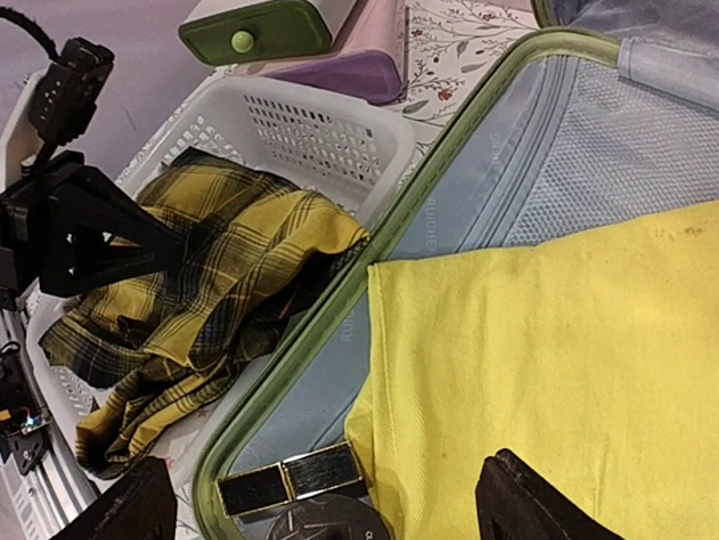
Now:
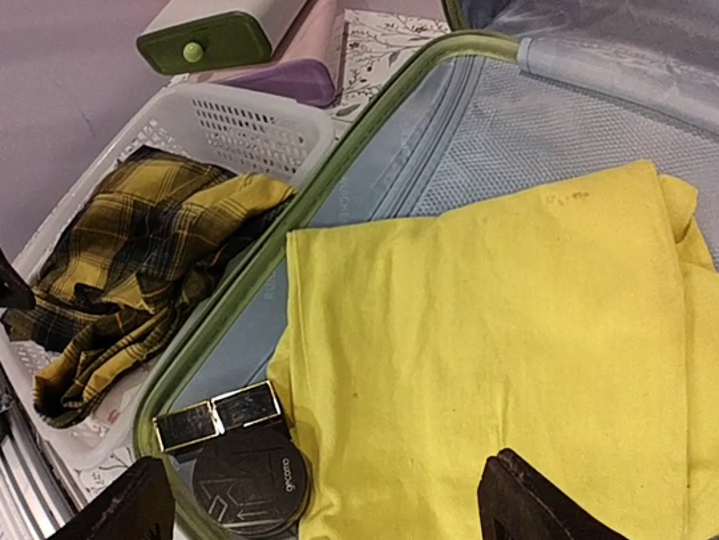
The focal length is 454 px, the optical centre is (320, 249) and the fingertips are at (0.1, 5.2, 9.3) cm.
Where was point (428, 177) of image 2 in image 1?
[523, 199]
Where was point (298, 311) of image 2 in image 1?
[382, 361]
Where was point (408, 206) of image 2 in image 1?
[502, 233]
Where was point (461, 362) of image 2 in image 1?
[560, 418]
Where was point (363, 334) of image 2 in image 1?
[454, 386]
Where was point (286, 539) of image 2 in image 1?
out of view
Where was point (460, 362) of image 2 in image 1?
[559, 418]
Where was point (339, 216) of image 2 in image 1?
[426, 243]
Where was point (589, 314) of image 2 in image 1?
[697, 367]
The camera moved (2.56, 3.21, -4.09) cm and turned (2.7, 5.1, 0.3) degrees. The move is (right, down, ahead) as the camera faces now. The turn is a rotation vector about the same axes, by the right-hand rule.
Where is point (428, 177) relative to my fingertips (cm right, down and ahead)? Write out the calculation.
Match in image 1: (523, 199)
Lens distortion: too large to triangulate
Depth ≈ 31.9 cm
Right of the camera ≈ 7.8 cm
Down from the camera ≈ -5.2 cm
From the fingertips = (right, down, depth) - fingertips = (7.8, -5.2, 31.9) - (0.1, 5.2, 9.3) = (7.7, -10.4, 22.6) cm
Between the fingers? no
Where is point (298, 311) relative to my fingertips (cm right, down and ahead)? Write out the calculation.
Match in image 1: (382, 361)
Lens distortion: small
Corrected for the turn = (382, 361) rotated by (-2.7, -5.1, -0.3) degrees = (342, 383)
Shift in y = 383 - 311 = 72 px
Pixels from centre = 383 - 249 = 134 px
Depth = (focal length · move down - pixels from centre · move ahead) / shift = (454 · 3.21 - 134 · (-4.09)) / 72 = (1457.34 - (-548.06)) / 72 = 2005.4 / 72 = 27.9 cm
Right of the camera = (x - centre x) · depth / focal length = (298 - 320) · 27.9 / 454 = -1.4 cm
Down from the camera = (y - centre y) · depth / focal length = (311 - 249) · 27.9 / 454 = 3.8 cm
From the fingertips = (right, down, depth) - fingertips = (-1.4, 3.8, 27.9) - (0.1, 5.2, 9.3) = (-1.5, -1.4, 18.6) cm
Between the fingers? no
